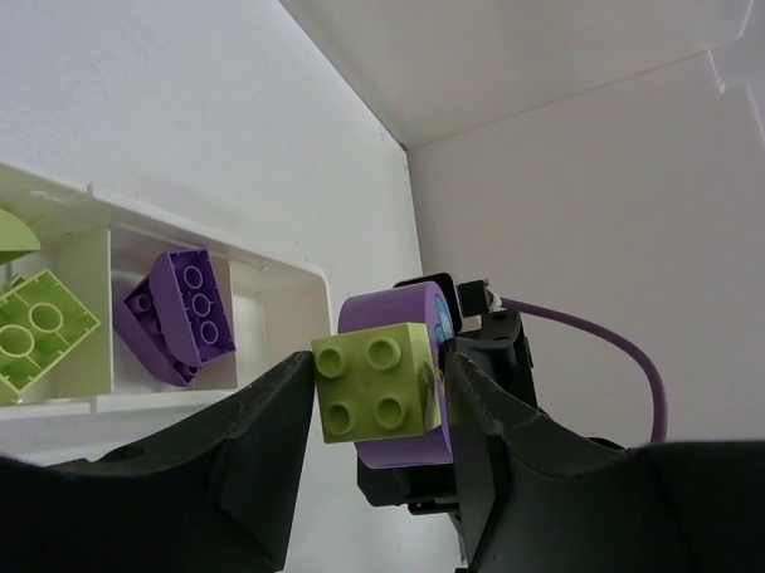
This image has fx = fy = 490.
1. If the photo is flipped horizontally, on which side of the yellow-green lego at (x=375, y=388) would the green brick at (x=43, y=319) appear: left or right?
right
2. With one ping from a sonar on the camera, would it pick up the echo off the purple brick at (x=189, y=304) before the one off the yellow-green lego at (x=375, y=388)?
no
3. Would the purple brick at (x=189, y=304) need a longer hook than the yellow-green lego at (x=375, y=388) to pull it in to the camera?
yes
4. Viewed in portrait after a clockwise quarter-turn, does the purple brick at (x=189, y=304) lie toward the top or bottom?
top
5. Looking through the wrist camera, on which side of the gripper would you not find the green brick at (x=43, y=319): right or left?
right
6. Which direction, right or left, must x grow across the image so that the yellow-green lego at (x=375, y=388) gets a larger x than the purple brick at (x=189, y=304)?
right
